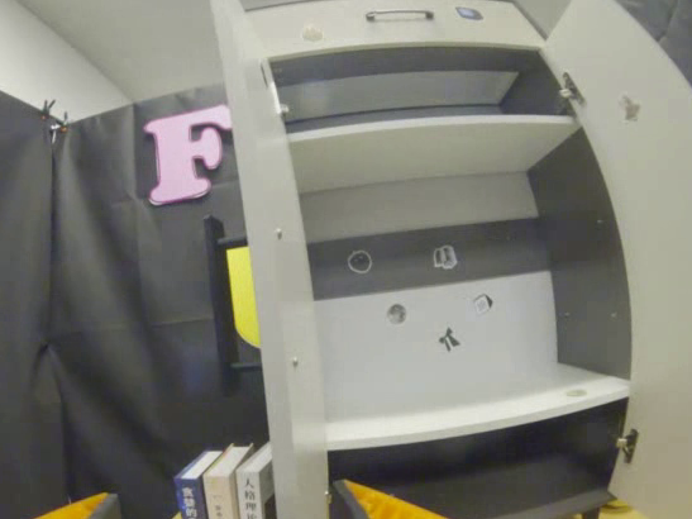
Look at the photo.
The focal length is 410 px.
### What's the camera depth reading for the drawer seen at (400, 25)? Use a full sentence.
The camera is separated from the drawer seen at (400, 25) by 0.6 m.

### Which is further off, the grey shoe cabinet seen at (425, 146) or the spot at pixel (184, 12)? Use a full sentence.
Comparing how far the grey shoe cabinet seen at (425, 146) and the spot at pixel (184, 12) are from the camera, the farther is the spot at pixel (184, 12).

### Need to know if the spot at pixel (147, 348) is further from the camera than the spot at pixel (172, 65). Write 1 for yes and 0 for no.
0

